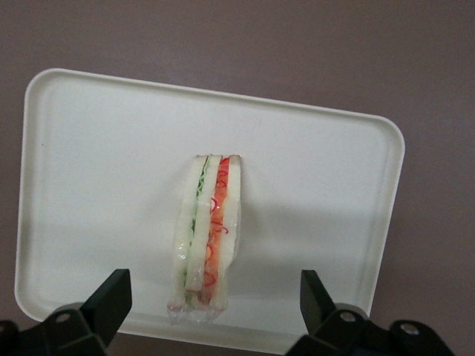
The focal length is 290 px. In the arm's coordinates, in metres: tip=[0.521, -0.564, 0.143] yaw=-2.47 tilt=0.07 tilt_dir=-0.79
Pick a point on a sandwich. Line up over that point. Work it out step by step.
Sandwich: at (208, 231)
Spot straight below the gripper: (224, 238)
Gap right in the picture ≈ -0.013 m
Gap up in the picture ≈ 0.006 m
Picture right, in the arm's axes = (cos(yaw), sin(yaw)) = (cos(-2.47), sin(-2.47)) = (-0.783, -0.622)
Picture up, in the arm's axes = (-sin(yaw), cos(yaw)) = (0.622, -0.783)
Move = gap right * picture right + gap up * picture up = -0.013 * (-0.783, -0.622) + 0.006 * (0.622, -0.783) = (0.014, 0.003) m
New position = tip + move = (0.521, -0.564) + (0.014, 0.003) = (0.535, -0.561) m
Length of the move = sqrt(0.014^2 + 0.003^2) = 0.014 m
Lined up to begin with (within 0.02 m)? 0.014 < 0.02, so yes
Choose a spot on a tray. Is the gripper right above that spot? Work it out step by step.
Tray: at (97, 164)
Spot straight below the gripper: (224, 238)
Gap right in the picture ≈ -0.133 m
Gap up in the picture ≈ 0.059 m
Picture right, in the arm's axes = (cos(yaw), sin(yaw)) = (cos(-2.47), sin(-2.47)) = (-0.783, -0.622)
Picture up, in the arm's axes = (-sin(yaw), cos(yaw)) = (0.622, -0.783)
Move = gap right * picture right + gap up * picture up = -0.133 * (-0.783, -0.622) + 0.059 * (0.622, -0.783) = (0.141, 0.037) m
New position = tip + move = (0.521, -0.564) + (0.141, 0.037) = (0.662, -0.527) m
Length of the move = sqrt(0.141^2 + 0.037^2) = 0.146 m
Lined up (within 0.02 m)? 0.146 >= 0.02, so no
